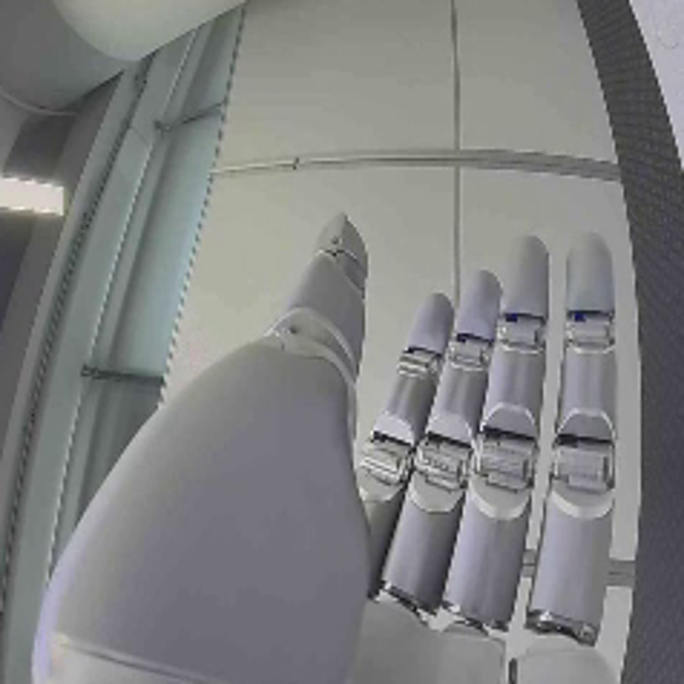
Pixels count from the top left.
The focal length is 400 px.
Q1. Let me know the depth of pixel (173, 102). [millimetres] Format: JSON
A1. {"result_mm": 1727}

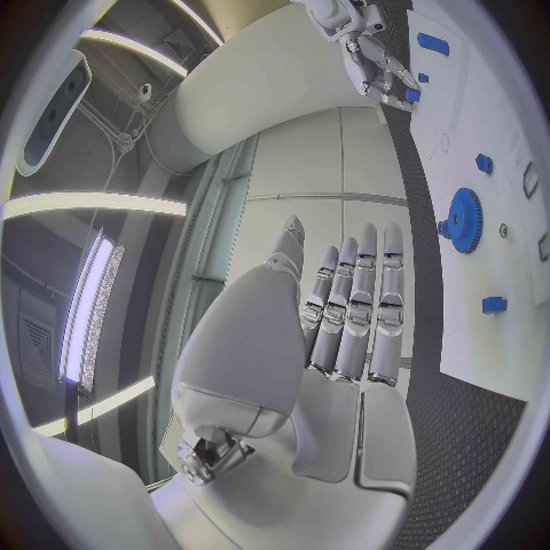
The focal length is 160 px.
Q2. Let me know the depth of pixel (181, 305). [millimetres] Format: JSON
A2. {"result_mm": 1464}

